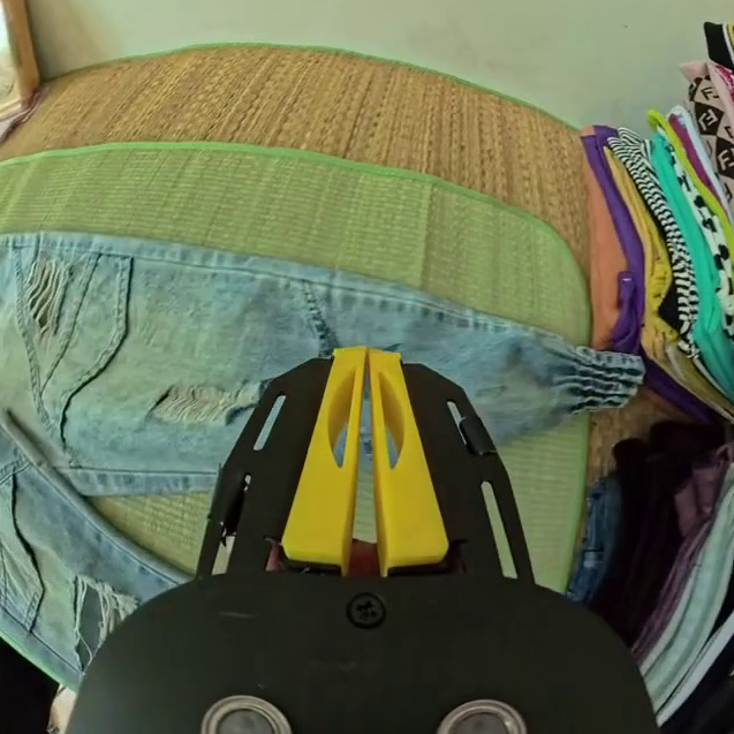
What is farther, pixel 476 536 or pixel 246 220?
pixel 246 220

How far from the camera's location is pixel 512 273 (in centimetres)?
23.6

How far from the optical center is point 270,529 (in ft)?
0.201

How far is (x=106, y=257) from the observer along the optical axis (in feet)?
0.669

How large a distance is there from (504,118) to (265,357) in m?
0.358

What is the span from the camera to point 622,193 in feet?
0.701

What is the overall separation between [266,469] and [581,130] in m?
0.474

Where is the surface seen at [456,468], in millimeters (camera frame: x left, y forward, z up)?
(-22, 75, -25)

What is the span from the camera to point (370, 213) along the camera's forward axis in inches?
9.16

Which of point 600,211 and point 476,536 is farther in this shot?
point 600,211

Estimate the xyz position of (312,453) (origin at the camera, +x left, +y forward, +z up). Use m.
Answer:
(0.013, 0.077, -0.021)

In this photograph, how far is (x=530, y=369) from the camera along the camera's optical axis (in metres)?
0.206

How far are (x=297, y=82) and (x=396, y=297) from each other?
0.275m

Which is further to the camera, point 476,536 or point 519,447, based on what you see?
point 519,447

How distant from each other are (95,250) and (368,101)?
29.1 centimetres

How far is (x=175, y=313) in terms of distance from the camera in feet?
0.675

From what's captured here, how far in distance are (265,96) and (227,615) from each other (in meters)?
0.388

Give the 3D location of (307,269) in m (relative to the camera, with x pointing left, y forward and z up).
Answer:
(0.042, 0.216, 0.068)

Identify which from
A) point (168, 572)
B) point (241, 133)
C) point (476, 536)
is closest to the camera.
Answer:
point (476, 536)

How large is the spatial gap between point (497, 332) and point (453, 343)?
33 millimetres

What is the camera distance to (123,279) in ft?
0.667

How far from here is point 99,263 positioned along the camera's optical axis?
20.2cm

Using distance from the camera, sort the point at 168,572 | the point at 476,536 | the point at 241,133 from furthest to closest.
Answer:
the point at 241,133, the point at 168,572, the point at 476,536
